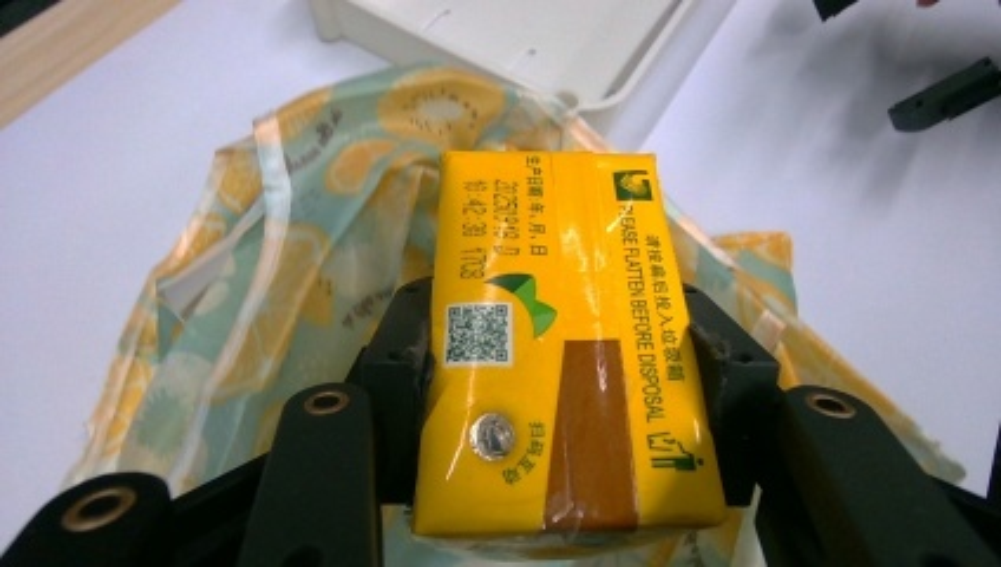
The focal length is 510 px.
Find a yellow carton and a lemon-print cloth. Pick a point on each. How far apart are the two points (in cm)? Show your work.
Yellow carton: at (567, 442), depth ~ 7.2 cm
Lemon-print cloth: at (308, 237), depth ~ 14.7 cm
Gap in the image plane ~ 7.4 cm
Depth gap = 14.7 - 7.2 = 7.5 cm
Total distance = sqrt(gap in the image plane**2 + depth gap**2) = sqrt(7.4**2 + 7.5**2) = 10.5 cm
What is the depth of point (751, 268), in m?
0.225
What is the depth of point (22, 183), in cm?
25.9
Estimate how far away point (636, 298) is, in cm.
8.6
